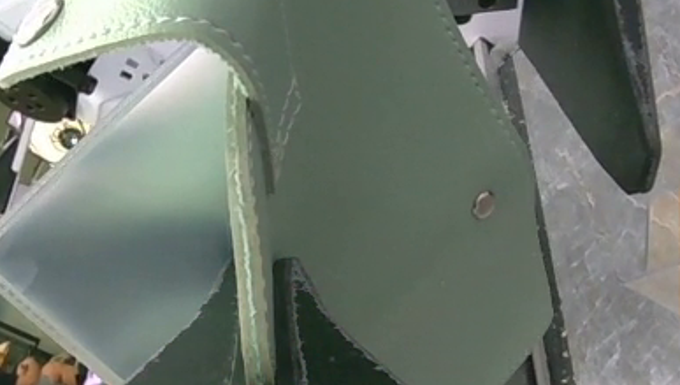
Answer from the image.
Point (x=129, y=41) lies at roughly 9.8 centimetres from the camera.
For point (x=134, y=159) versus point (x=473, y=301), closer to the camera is point (x=134, y=159).
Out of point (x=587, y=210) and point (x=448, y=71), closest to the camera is point (x=448, y=71).
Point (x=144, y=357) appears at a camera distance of 14.0 centimetres.
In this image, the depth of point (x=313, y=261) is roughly 14.4 centimetres.
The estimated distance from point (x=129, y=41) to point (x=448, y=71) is 7.8 centimetres.
